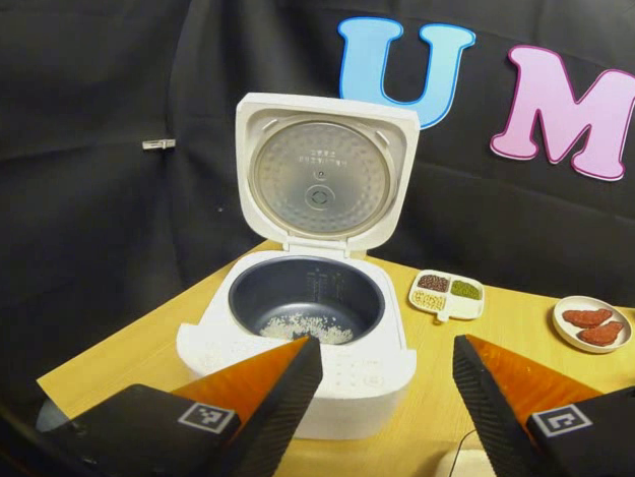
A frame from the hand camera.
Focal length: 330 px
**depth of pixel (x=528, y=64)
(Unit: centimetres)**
49.4 cm

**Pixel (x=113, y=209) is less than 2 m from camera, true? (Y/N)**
Y

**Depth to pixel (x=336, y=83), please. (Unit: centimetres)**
69.2 cm

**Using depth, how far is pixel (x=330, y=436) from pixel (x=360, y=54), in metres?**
0.815 m

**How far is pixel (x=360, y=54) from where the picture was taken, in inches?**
25.1 in

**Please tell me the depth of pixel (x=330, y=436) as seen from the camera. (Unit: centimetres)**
30.8 cm

